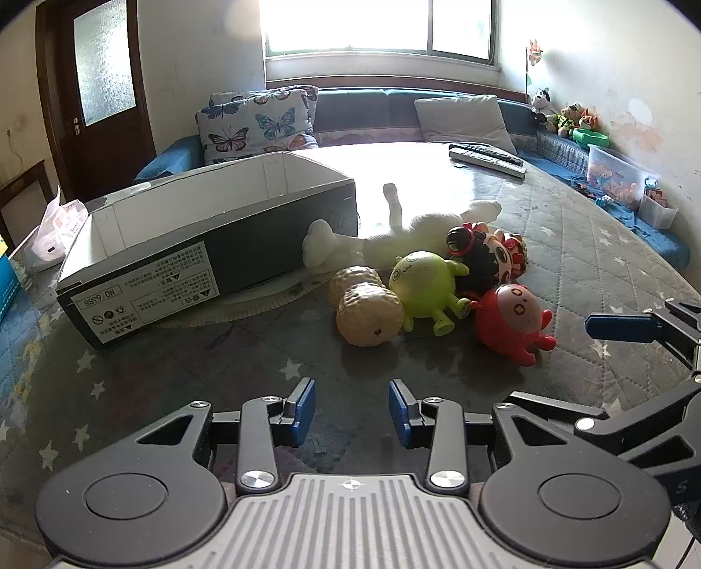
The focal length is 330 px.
lens-to-surface at (491, 427) distance (centimetres):
9.2
the surface at (246, 240) depth (from camera) (centimetres):
24.7
the surface at (544, 181) z-depth (centimetres):
52.5
